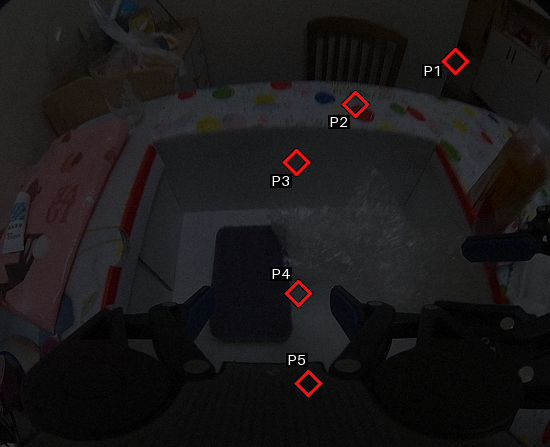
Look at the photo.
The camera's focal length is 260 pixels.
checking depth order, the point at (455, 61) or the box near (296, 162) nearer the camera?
the box near (296, 162)
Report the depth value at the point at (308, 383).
50 mm
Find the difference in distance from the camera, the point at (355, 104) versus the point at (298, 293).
167 mm
